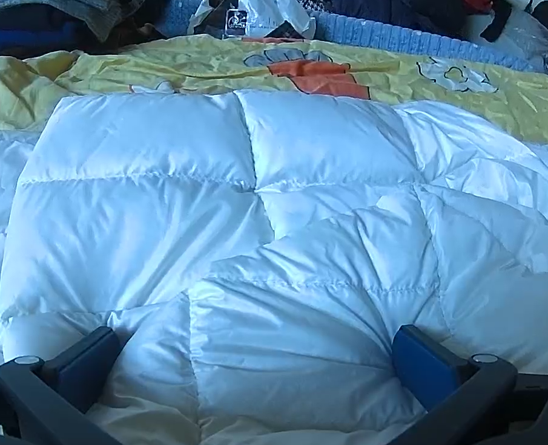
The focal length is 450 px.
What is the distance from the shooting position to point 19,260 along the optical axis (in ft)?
0.446

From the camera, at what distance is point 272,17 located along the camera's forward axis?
0.588 meters

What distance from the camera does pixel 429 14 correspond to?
3.869 ft

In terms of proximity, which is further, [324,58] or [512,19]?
[512,19]

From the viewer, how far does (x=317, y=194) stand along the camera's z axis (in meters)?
0.170

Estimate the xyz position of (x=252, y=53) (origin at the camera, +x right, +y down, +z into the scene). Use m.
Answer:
(-0.023, -0.185, 0.474)

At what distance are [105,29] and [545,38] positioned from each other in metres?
1.476

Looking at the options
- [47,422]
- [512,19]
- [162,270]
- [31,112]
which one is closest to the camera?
[47,422]

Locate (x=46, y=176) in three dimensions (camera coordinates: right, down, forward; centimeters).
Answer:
(-8.9, -1.8, 16.3)

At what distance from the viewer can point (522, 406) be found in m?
0.084

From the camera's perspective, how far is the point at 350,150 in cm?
18.9

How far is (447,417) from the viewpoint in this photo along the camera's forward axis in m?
0.074

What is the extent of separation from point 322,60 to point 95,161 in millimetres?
335

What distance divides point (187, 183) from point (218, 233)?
2.6 centimetres

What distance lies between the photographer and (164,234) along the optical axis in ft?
0.485

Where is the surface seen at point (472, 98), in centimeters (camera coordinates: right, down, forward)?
(20.2, -12.5, 41.9)

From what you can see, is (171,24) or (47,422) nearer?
(47,422)

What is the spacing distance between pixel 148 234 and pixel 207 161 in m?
0.042

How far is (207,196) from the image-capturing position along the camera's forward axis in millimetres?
161

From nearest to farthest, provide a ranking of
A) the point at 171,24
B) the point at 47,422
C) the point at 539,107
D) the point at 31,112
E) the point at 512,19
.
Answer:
the point at 47,422 → the point at 31,112 → the point at 539,107 → the point at 171,24 → the point at 512,19

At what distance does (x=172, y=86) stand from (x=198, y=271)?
262mm

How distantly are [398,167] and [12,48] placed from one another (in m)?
0.419

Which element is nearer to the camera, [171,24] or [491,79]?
[491,79]
